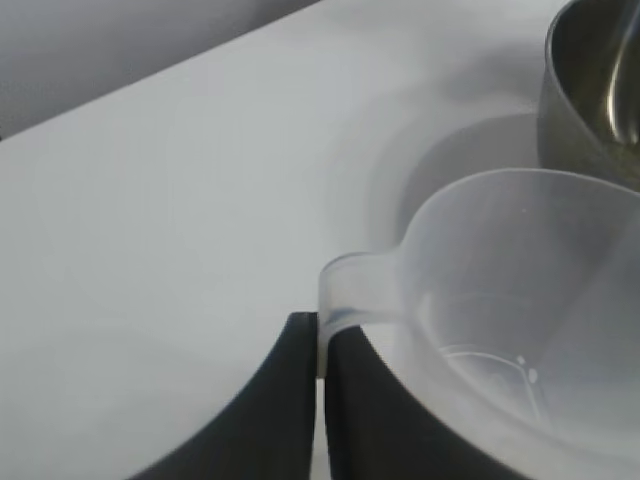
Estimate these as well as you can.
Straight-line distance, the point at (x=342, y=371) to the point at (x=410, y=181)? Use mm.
They're about 274 mm apart.
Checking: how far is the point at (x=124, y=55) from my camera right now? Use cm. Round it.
Depth: 40 cm.
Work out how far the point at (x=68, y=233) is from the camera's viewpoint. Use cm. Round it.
The camera is 31 cm from the point at (x=68, y=233).
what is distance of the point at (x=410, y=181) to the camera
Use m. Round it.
0.35 m.
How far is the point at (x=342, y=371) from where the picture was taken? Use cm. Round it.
About 9 cm.
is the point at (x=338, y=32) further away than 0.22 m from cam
Yes.
